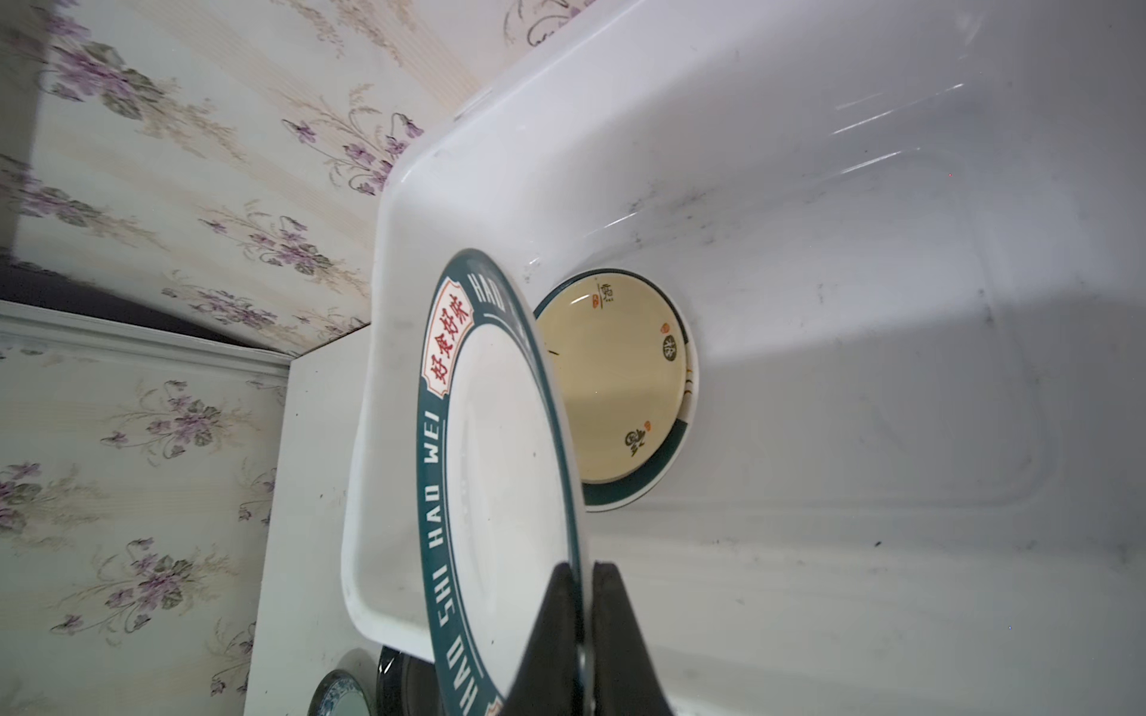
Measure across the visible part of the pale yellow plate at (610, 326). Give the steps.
Physical span: about 14.4 cm
Edge pixels: (594, 273), (646, 459)
Span in the image = sqrt((646 - 594)^2 + (459 - 273)^2) = 193 px
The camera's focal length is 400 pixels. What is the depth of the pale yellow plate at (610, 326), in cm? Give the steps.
Distance from the camera = focal length * physical span / span in the image = 400 * 14.4 / 193 = 29.8 cm
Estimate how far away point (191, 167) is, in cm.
38.6
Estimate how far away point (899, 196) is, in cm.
24.8
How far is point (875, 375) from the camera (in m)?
0.237
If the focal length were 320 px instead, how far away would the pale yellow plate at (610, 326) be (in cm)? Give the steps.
Distance from the camera = focal length * physical span / span in the image = 320 * 14.4 / 193 = 23.9 cm
